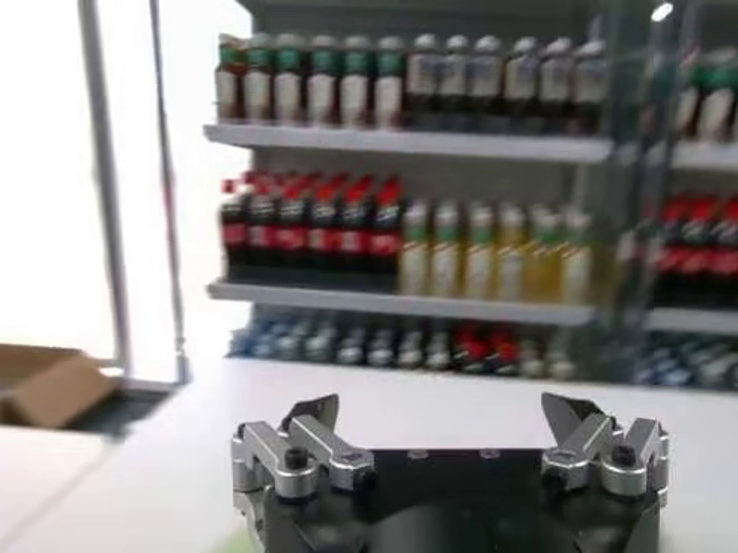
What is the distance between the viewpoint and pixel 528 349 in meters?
1.226

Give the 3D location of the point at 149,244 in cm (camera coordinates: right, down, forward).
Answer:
(-80.7, -11.9, 191.4)

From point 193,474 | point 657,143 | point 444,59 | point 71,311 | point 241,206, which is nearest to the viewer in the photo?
point 193,474

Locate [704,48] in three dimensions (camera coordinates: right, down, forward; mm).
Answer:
(860, -585, 1199)

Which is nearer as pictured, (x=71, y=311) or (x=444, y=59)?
(x=444, y=59)

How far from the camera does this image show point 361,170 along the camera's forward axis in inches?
55.45

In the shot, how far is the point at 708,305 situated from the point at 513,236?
1.554 ft

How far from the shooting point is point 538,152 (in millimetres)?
1019

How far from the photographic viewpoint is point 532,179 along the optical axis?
1350 millimetres

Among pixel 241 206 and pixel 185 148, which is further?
pixel 185 148

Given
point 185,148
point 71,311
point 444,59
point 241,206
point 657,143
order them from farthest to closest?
1. point 71,311
2. point 185,148
3. point 241,206
4. point 444,59
5. point 657,143

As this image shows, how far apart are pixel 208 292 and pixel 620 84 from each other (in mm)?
1022

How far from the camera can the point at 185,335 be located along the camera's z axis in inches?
45.43

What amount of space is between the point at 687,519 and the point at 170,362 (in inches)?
77.12

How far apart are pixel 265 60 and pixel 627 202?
0.823 m

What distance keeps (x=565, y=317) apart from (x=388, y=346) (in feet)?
1.461

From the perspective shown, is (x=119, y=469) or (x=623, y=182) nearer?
(x=119, y=469)

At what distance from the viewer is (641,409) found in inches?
20.42

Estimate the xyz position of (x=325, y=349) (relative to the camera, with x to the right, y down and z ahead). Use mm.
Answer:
(-104, 179, 1236)

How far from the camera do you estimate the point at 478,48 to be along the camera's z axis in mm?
1037

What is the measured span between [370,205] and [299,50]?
36.5 cm

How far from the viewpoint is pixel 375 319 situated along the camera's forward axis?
1.382 meters

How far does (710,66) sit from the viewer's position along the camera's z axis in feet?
3.238
